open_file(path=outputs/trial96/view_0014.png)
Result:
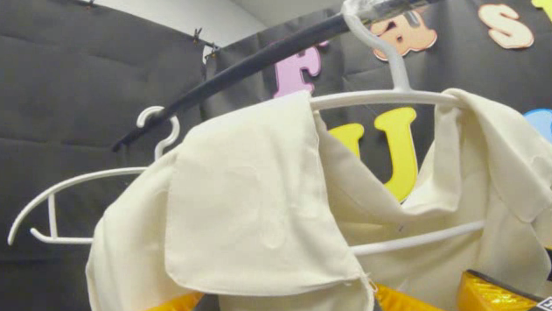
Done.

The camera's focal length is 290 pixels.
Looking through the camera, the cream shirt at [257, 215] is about 12 centimeters away.
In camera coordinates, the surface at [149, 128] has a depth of 39 centimeters.
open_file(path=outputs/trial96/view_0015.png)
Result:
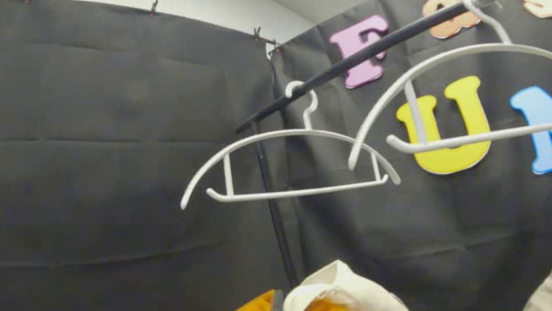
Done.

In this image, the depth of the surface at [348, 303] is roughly 12 centimeters.
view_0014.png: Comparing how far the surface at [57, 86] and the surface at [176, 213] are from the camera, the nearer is the surface at [176, 213].
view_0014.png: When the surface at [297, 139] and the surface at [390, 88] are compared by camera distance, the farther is the surface at [390, 88].
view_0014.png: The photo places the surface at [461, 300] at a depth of 11 centimeters.
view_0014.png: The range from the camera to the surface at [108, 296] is 12 centimeters.
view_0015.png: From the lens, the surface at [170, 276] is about 77 centimeters away.
